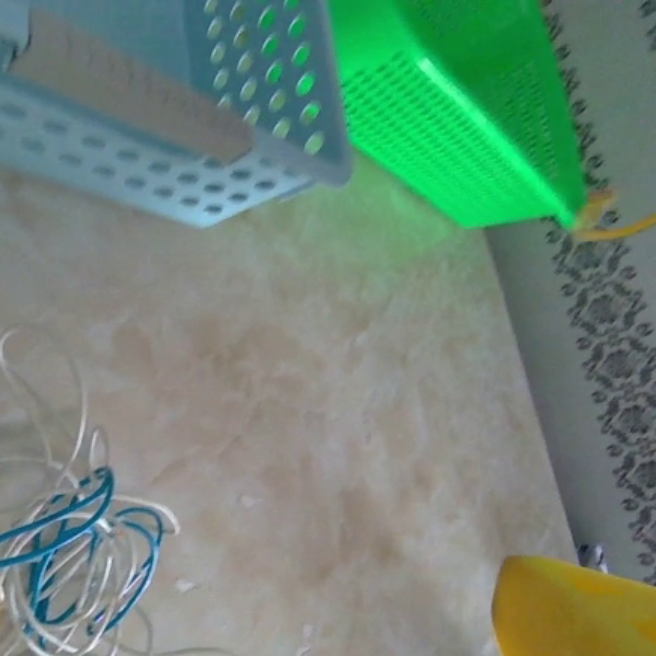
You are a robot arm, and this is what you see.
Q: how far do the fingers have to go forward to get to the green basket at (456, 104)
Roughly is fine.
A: approx. 31 cm
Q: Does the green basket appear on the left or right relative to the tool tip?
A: right
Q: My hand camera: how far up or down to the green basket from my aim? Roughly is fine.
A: up: 6 cm
